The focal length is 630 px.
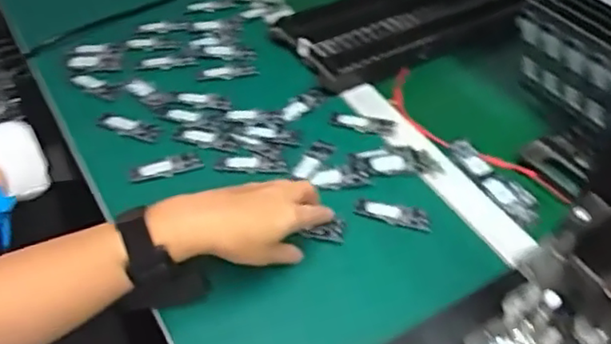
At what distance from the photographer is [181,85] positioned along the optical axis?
755mm

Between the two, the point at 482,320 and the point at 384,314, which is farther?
the point at 384,314

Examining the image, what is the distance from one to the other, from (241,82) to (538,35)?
34.1 centimetres

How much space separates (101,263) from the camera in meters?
0.468

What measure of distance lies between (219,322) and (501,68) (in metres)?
0.523

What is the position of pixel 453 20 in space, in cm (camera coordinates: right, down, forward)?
(19.9, -20.3, 83.9)

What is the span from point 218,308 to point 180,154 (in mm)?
184

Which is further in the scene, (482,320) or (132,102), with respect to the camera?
(132,102)

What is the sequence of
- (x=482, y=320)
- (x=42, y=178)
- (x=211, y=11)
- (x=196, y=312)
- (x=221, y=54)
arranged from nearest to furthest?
1. (x=482, y=320)
2. (x=196, y=312)
3. (x=42, y=178)
4. (x=221, y=54)
5. (x=211, y=11)

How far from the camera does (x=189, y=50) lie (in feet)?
2.634

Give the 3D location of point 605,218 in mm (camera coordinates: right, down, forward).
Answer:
(171, 26, 357)

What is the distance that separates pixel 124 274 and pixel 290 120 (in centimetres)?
30.2

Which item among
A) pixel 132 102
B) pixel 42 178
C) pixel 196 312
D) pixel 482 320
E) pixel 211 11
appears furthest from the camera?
pixel 211 11

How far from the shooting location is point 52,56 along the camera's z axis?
30.63 inches

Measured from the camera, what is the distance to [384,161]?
0.666 m

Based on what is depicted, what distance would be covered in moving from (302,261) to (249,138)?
0.564 ft

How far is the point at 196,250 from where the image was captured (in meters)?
0.485

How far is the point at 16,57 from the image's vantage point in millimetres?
1121

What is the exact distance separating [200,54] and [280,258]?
36.1cm

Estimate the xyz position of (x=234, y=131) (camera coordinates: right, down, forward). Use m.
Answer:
(-0.079, -0.045, 0.695)

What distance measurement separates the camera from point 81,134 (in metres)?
0.686

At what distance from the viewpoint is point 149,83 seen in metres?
0.753

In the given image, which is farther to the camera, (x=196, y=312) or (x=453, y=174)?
(x=453, y=174)
